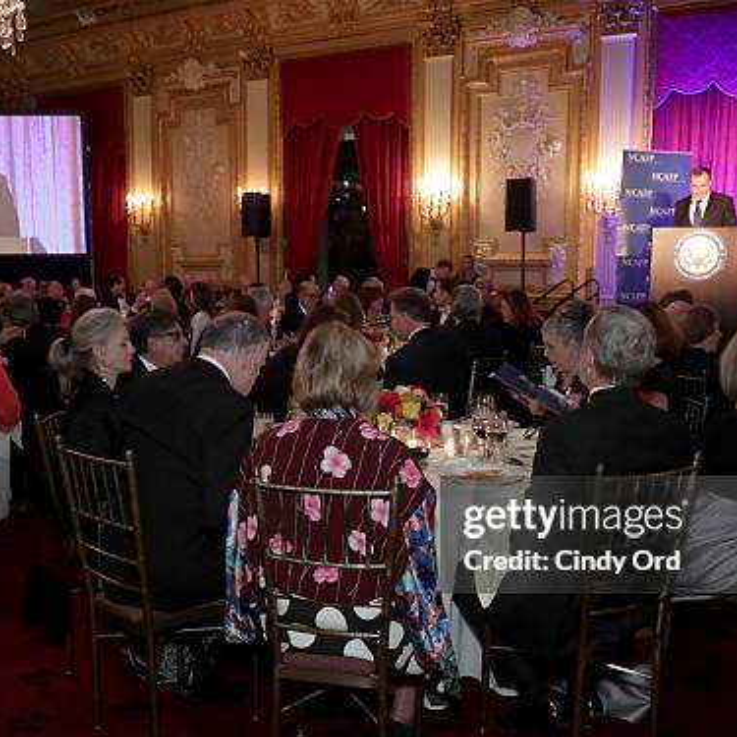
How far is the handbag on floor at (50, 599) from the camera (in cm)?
336.3
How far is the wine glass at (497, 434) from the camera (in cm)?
364.5
